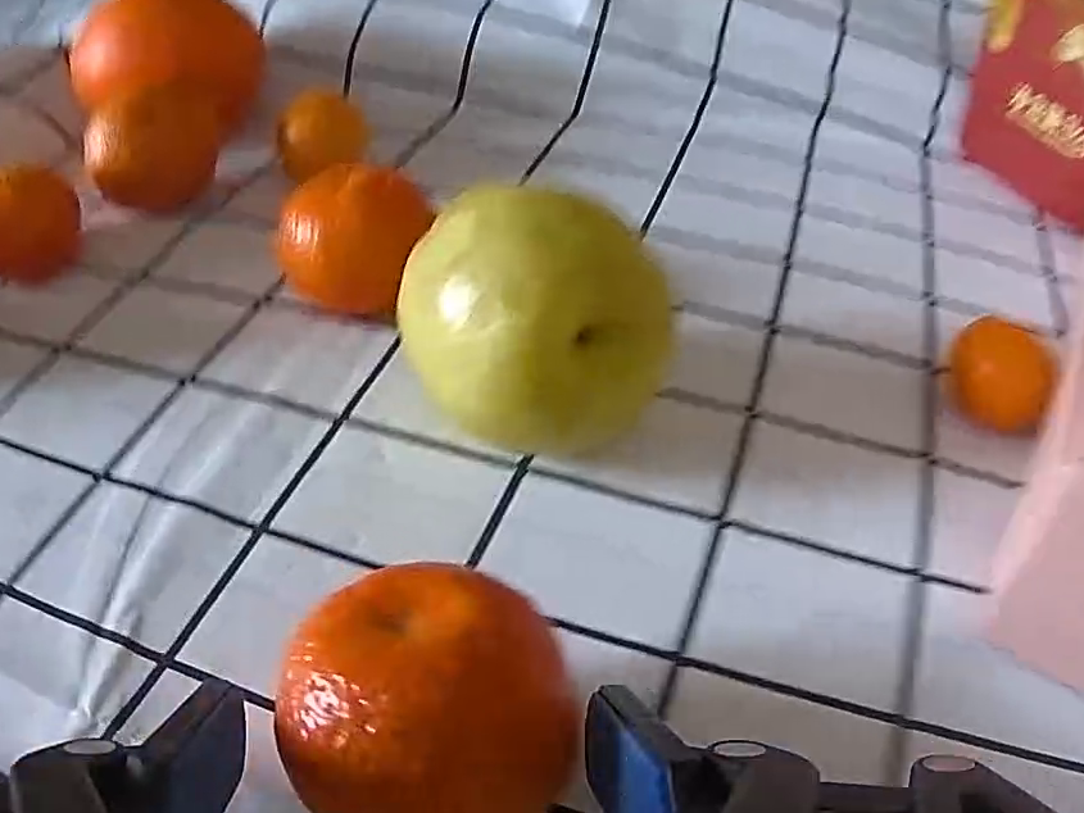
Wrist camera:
[request] Which side is the tiny orange @ x=1002, y=368 on compared to the green pear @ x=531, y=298 in the image, right or left?
[reply] Right.
[request] Does the green pear measure less than 5.1 inches in width?
[reply] Yes.
